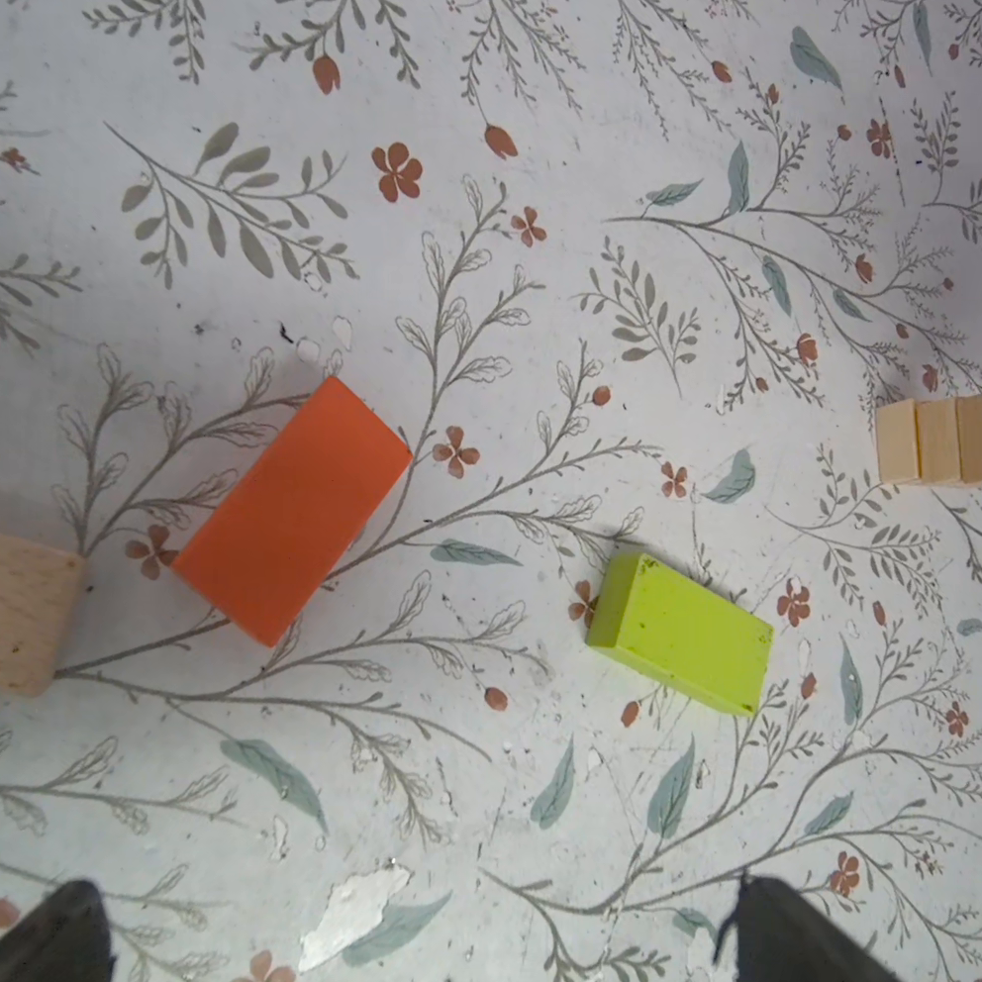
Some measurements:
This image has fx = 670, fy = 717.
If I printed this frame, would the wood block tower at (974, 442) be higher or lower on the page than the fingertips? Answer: higher
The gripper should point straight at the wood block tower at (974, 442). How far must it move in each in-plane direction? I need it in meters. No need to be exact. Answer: right: 0.20 m / up: 0.01 m
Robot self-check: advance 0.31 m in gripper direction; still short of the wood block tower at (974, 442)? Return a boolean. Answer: false
